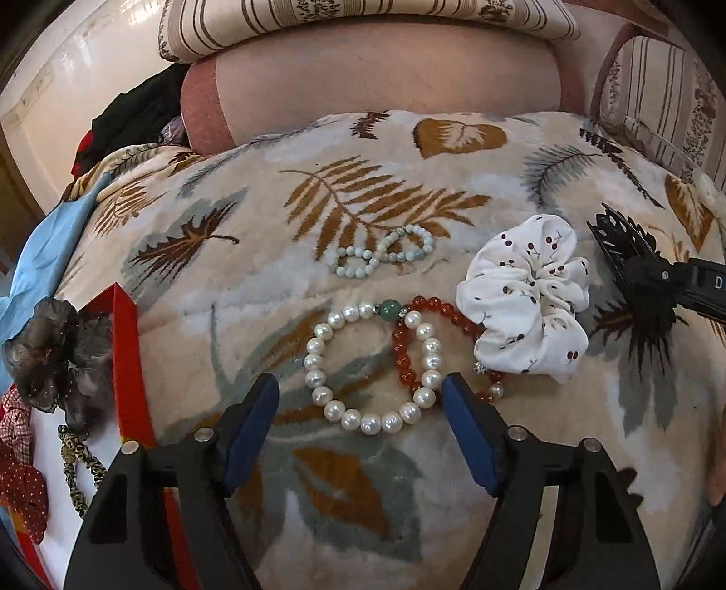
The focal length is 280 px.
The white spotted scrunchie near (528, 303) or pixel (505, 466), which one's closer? pixel (505, 466)
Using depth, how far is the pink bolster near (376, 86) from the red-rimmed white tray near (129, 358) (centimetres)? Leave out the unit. 46.3
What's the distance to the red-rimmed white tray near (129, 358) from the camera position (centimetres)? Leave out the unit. 12.6
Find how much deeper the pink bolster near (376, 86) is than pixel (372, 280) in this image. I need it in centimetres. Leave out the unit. 17.8
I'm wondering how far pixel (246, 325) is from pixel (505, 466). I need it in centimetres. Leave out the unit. 14.3
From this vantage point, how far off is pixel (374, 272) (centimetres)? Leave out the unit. 16.5
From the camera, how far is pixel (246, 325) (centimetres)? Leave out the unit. 15.0
